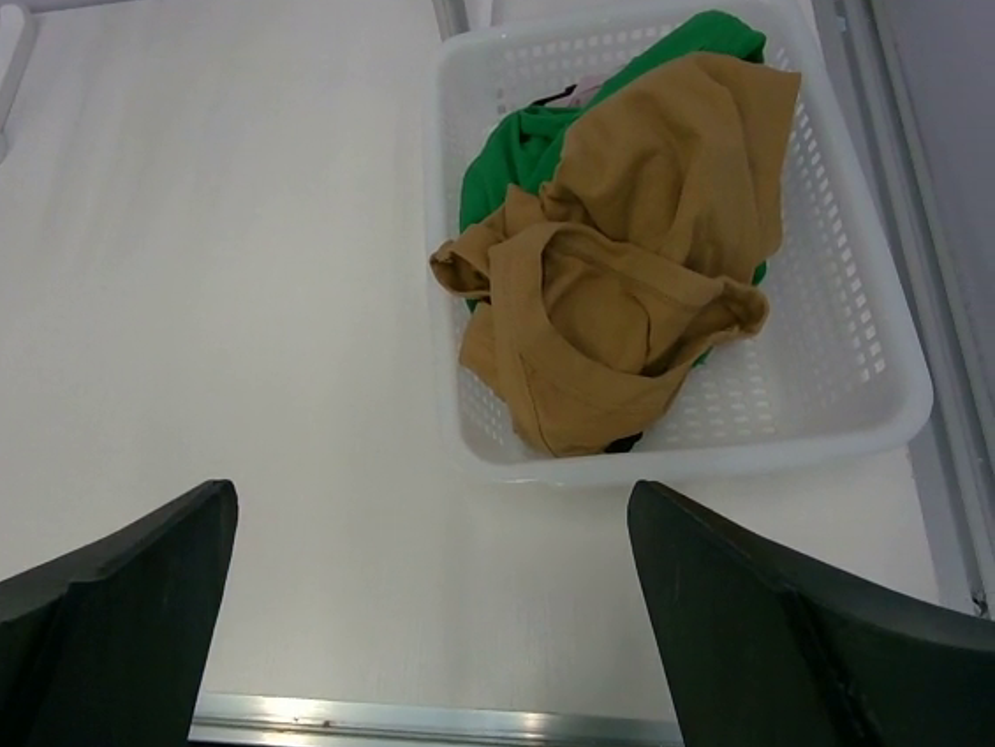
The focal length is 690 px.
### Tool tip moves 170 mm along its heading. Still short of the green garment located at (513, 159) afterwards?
Yes.

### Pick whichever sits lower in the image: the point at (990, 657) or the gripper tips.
The point at (990, 657).

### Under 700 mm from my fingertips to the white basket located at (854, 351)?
Yes.

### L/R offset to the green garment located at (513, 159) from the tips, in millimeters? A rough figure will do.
53 mm to the right.

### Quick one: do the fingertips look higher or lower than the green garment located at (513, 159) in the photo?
Lower.

